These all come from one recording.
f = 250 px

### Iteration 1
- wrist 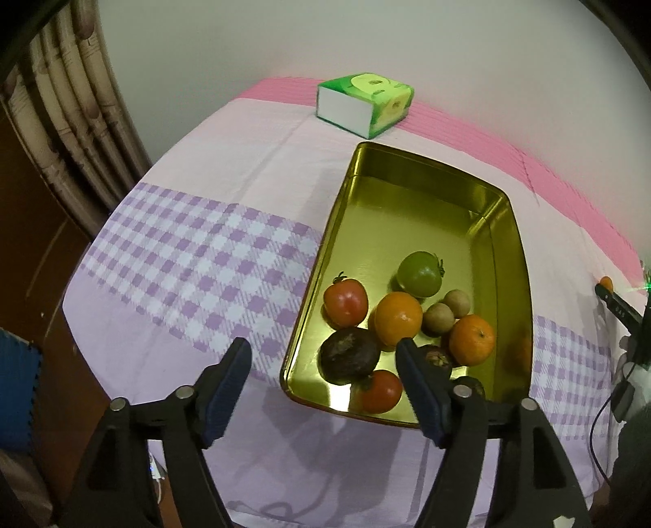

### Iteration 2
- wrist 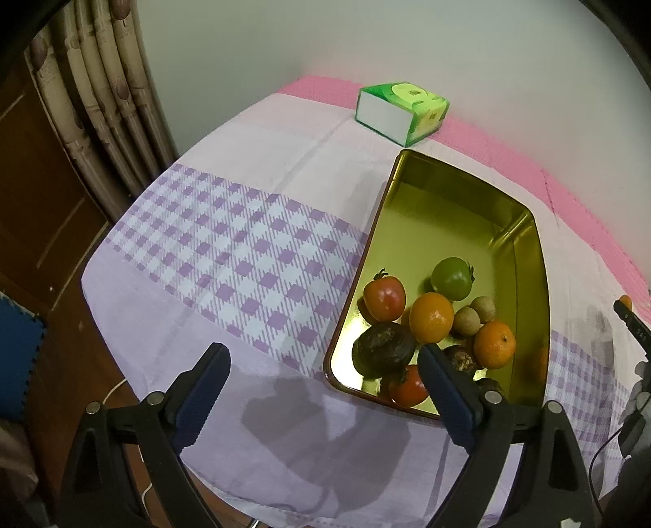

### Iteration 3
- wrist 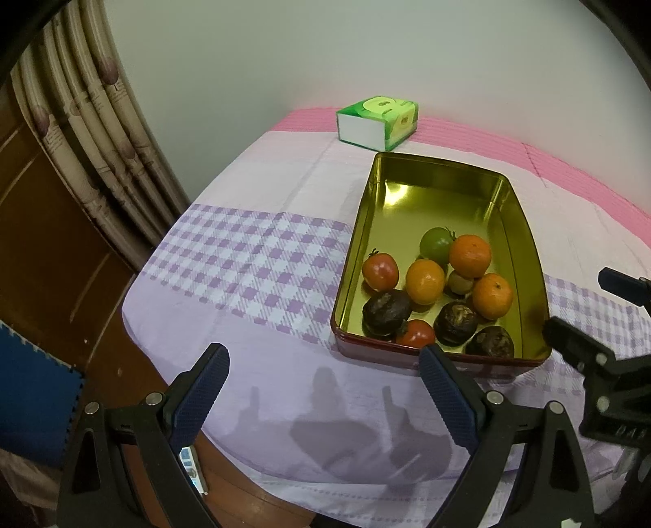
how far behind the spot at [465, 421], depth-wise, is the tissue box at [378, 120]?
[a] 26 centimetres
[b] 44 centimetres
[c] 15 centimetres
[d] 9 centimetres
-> a
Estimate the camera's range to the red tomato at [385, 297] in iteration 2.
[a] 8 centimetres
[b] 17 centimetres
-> b
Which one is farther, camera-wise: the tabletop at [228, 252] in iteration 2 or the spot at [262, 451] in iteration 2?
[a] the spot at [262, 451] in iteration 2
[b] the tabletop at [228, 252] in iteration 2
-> b
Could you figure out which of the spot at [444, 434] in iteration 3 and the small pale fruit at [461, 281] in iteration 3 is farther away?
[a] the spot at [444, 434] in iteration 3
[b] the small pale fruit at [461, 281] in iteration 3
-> b
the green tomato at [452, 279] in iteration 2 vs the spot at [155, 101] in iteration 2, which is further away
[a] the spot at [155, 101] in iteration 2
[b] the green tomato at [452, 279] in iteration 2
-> a
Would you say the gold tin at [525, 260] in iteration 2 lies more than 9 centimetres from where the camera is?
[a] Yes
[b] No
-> a
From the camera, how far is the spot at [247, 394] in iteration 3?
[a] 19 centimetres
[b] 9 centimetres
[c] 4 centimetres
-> a
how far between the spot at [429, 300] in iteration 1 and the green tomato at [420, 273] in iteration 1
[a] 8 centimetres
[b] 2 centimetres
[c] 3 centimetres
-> c
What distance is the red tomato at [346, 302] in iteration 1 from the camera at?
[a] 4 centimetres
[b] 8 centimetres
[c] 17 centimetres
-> c
